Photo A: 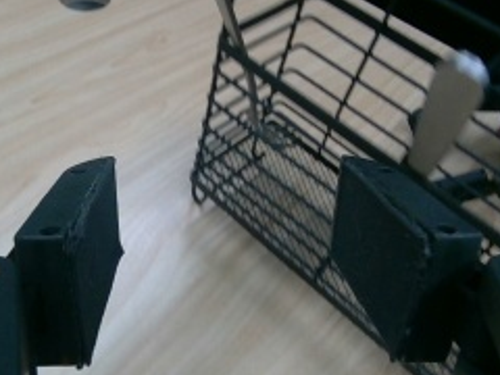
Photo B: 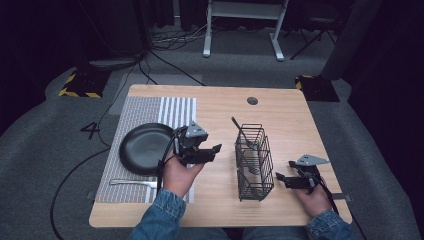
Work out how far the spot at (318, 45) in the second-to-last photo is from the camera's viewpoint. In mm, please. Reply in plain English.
I'd say 463 mm.
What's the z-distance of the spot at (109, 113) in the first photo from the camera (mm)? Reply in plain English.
The depth is 346 mm.
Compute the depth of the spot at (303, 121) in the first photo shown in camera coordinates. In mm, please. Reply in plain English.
Its depth is about 393 mm.
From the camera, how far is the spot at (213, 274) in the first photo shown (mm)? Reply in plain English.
The depth is 279 mm.
